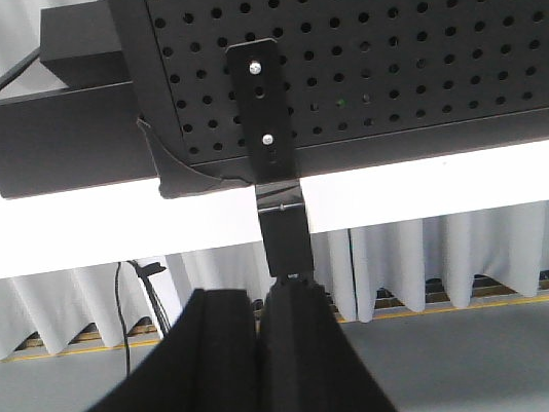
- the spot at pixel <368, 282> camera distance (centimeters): 128
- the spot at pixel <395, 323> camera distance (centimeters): 136
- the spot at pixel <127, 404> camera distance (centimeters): 7
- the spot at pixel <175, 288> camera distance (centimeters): 70
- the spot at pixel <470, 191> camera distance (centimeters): 32
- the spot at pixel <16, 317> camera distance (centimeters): 141
